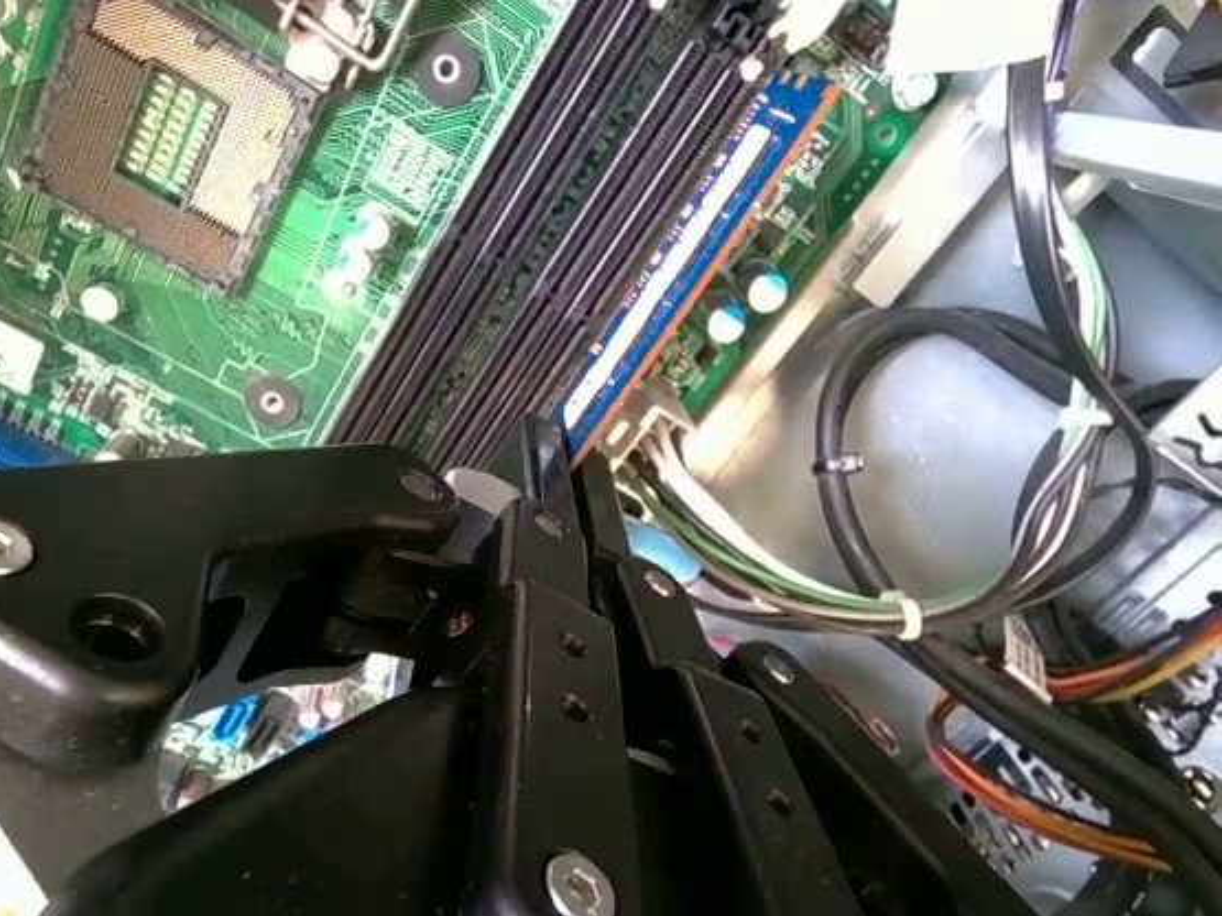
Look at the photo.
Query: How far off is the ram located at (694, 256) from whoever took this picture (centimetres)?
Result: 15.7 centimetres.
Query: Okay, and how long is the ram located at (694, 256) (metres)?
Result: 0.076 metres.
